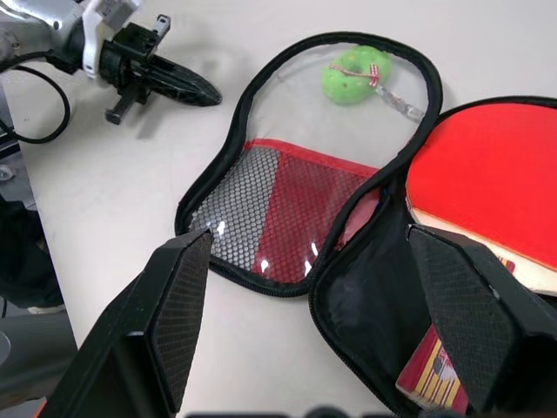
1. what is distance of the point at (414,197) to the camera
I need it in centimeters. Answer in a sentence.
From the viewpoint of this photo, the point at (414,197) is 24.8 centimeters away.
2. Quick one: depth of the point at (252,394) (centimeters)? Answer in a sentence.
Measured from the camera, the point at (252,394) is 20.2 centimeters away.
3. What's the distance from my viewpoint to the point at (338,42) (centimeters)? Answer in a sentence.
The distance between the lens and the point at (338,42) is 36.4 centimeters.
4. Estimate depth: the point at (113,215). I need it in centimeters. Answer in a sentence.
The point at (113,215) sits 28.9 centimeters from the camera.
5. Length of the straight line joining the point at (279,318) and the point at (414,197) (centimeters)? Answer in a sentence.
Going straight from the point at (279,318) to the point at (414,197) covers 12.9 centimeters.
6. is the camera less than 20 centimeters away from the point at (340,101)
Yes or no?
No
